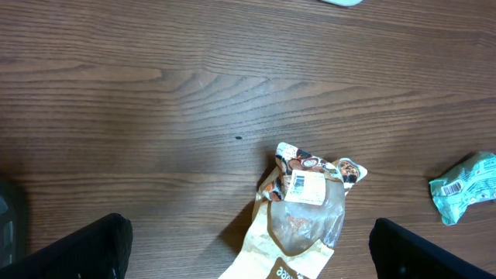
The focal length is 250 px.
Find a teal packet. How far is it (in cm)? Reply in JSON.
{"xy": [463, 188], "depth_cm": 37.5}
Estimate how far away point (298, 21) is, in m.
0.331
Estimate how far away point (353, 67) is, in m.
0.354
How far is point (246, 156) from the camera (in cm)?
32.4
